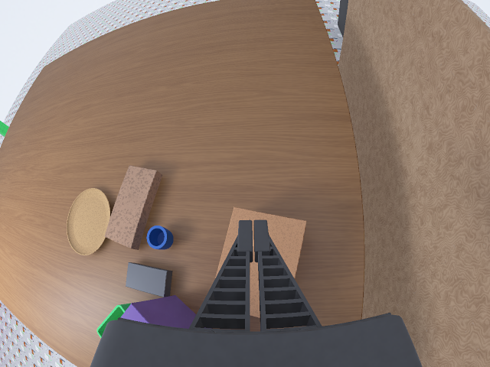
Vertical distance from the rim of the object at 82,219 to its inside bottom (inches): 0.3
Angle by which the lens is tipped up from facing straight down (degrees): 23
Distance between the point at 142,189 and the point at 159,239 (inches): 3.7
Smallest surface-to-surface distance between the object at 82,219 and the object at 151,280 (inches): 3.2
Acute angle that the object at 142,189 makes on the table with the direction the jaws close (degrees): 75
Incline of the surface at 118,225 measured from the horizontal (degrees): 0
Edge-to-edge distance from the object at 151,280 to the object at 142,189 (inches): 1.0
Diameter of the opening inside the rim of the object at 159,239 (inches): 1.2
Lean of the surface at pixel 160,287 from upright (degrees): 89
